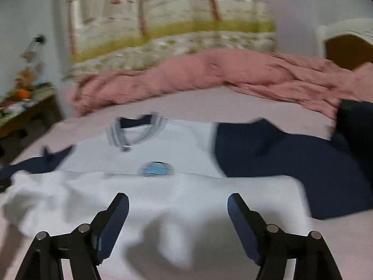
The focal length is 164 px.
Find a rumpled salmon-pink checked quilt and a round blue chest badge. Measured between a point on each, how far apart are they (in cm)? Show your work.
Rumpled salmon-pink checked quilt: at (205, 76), depth ≈ 74.3 cm
Round blue chest badge: at (157, 168), depth ≈ 30.6 cm
Gap across the image ≈ 44.1 cm
Depth gap = 74.3 − 30.6 = 43.7 cm
Distance = √(gap across the image² + depth gap²) = √(44.1² + 43.7²) = 62.1 cm
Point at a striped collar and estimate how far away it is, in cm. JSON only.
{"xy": [157, 127], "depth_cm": 43.3}
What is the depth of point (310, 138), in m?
0.272
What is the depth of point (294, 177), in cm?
19.9
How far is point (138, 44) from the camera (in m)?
0.936
